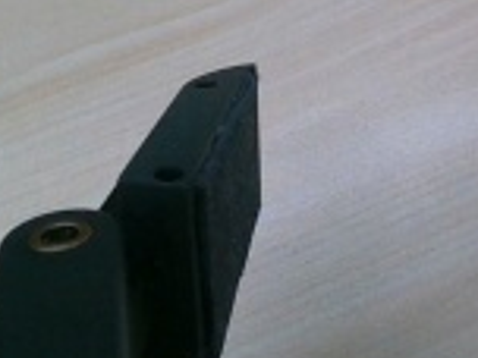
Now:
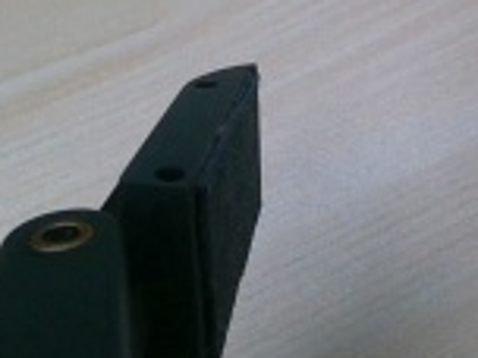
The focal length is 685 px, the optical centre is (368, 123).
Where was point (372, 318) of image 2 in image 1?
[422, 269]
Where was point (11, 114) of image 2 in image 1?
[92, 76]
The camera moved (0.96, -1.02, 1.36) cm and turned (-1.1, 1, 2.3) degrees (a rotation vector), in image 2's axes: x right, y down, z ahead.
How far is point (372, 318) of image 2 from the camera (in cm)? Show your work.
Same point in image 1: (422, 269)
Lens distortion: small
With the camera's turn undone = (422, 269) rotated by (1.1, -1, -2.3) degrees = (415, 253)
Parallax in y = 253 − 318 = -65 px
Pixels from centre = 253 − 123 = 130 px
Depth = (focal length × move down − pixels from centre × move ahead) / parallax = (685 × (-1.02) − 130 × 1.36) / (-65) = (-698.7 − 176.8) / (-65) = -875.5 / (-65) = 13.5 cm
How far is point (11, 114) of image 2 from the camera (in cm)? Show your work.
Same point in image 1: (92, 76)
Lens distortion: small
With the camera's turn undone = (92, 76) rotated by (1.1, -1, -2.3) degrees = (76, 74)
Parallax in x = 76 − 11 = 65 px
Pixels from centre = 76 − 368 = -292 px
Depth = (focal length × move right − pixels from centre × move ahead) / parallax = (685 × 0.96 − (-292) × 1.36) / 65 = (657.6 − (-397.12)) / 65 = 1054.72 / 65 = 16.2 cm
